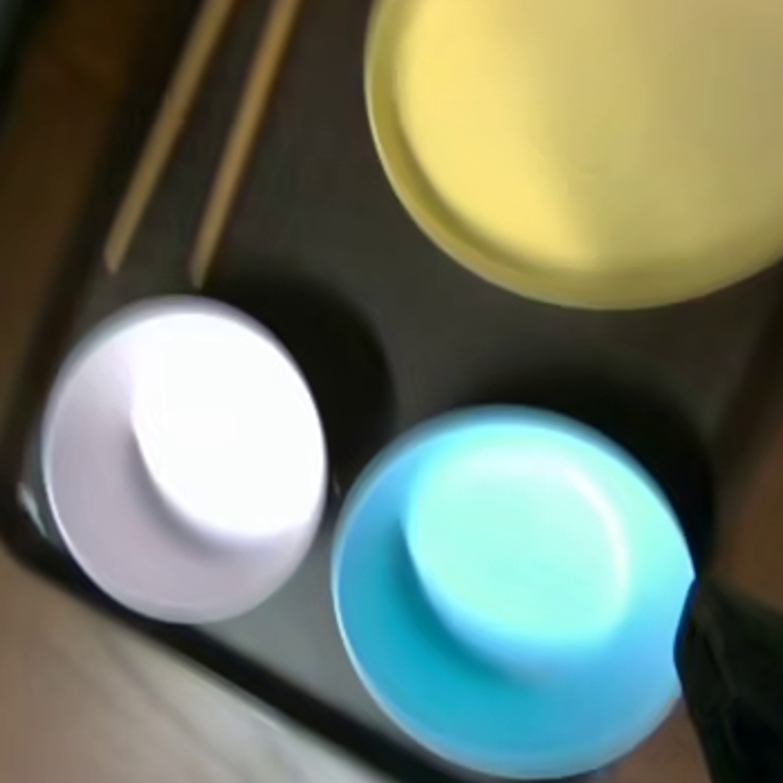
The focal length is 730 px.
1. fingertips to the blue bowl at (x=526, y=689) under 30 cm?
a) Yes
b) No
a
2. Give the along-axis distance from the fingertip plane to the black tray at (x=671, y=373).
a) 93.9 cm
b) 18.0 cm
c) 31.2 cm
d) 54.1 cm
b
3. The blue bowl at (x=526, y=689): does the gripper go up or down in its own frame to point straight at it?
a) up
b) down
b
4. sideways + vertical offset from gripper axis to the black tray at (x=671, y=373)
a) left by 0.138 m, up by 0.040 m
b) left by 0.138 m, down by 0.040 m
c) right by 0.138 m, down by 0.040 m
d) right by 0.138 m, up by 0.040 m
c
